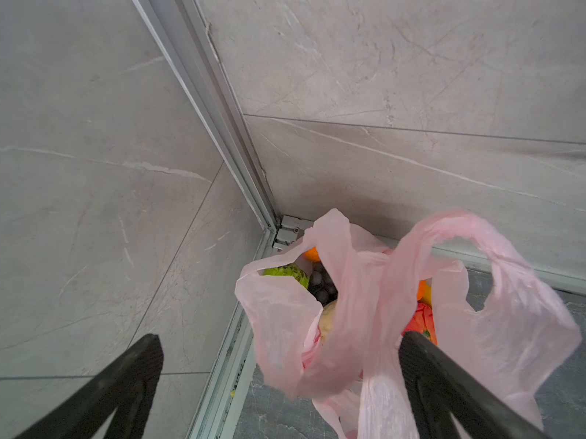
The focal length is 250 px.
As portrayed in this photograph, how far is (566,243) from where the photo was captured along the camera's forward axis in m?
0.33

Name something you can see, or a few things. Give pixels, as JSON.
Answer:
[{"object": "bag", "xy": [520, 323]}, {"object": "fruits", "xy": [322, 284]}]

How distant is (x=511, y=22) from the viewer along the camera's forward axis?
0.551 ft

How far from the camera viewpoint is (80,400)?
0.06 m

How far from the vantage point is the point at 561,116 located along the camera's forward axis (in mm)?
209

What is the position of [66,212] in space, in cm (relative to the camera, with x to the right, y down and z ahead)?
(-17.6, -0.6, 18.2)

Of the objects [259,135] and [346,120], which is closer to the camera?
[346,120]

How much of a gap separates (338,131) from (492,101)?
0.456ft

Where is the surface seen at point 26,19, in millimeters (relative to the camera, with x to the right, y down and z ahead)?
(-166, -116, 140)

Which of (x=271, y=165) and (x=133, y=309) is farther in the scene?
(x=271, y=165)

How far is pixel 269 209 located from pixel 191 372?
0.925ft

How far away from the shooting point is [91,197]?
19.6cm

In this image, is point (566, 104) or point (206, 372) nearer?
point (566, 104)

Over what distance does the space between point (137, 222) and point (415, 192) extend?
1.109 feet

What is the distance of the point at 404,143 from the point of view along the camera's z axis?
0.28 m

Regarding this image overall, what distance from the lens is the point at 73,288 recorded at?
0.20m

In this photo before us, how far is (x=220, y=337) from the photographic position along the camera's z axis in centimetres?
45.1

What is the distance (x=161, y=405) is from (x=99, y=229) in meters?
0.26
